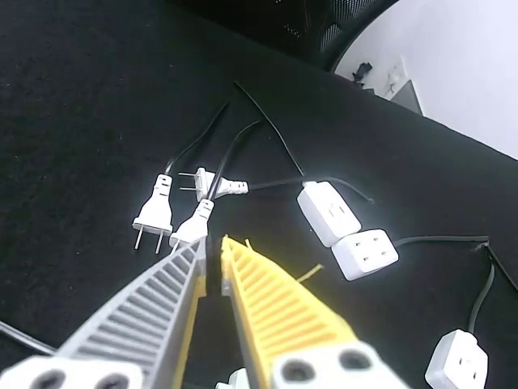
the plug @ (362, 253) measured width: 3 centimeters.
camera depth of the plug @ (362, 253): 27 centimeters.
